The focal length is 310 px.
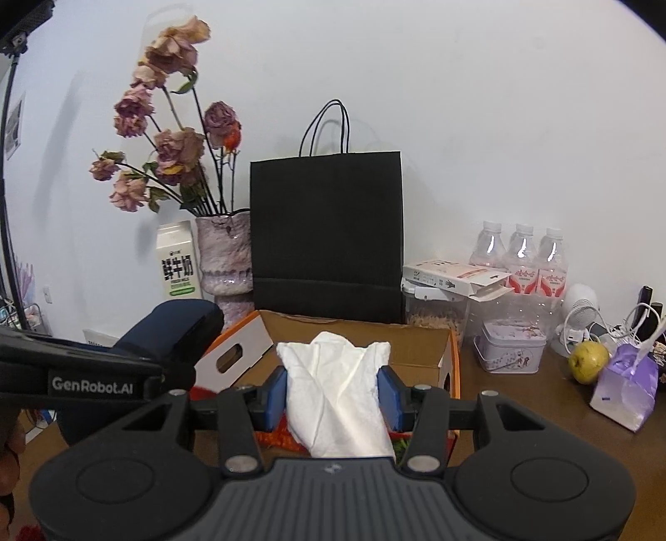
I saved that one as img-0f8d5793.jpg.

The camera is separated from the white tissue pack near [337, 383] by 13.6 centimeters.
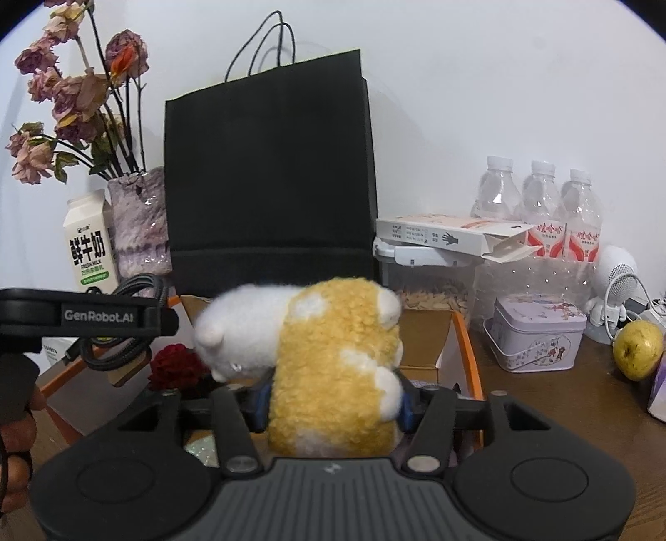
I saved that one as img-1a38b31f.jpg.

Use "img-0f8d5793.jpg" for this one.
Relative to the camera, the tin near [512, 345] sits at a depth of 41.0 centimeters.
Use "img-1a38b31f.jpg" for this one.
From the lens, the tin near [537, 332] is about 26.4 centimeters away.
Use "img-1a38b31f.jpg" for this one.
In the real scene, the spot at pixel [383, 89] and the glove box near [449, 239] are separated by 22.7 centimeters, point to point.
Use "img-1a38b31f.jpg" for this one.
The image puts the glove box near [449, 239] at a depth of 26.1 centimeters.
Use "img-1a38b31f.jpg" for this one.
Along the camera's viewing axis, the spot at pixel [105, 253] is 34.9 centimeters out.
